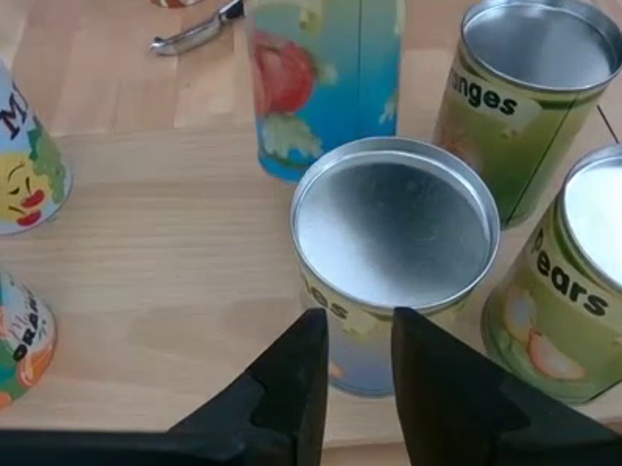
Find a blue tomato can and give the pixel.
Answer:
[321,63]

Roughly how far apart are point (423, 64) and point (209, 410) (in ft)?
1.294

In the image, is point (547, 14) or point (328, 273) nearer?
point (328, 273)

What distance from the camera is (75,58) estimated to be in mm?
434

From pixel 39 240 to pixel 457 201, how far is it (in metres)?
0.233

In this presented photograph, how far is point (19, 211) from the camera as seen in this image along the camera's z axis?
0.276 m

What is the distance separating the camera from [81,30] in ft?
1.501

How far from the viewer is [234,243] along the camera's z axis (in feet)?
0.920

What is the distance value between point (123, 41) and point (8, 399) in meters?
0.329

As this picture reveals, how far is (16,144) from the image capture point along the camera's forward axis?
25.2cm

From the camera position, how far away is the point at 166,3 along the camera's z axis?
472 millimetres

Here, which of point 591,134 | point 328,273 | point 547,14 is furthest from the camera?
point 591,134

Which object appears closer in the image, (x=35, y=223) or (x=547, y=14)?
(x=547, y=14)

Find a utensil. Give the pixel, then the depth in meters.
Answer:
[189, 38], 0.435 meters

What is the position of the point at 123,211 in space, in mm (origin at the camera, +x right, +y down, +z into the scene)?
(-109, -13, 294)

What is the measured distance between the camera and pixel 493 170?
0.243 metres

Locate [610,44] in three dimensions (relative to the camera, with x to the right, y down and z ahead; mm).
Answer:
(128, -80, 215)

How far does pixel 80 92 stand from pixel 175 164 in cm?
15.8

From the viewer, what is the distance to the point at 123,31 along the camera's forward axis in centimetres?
45.5
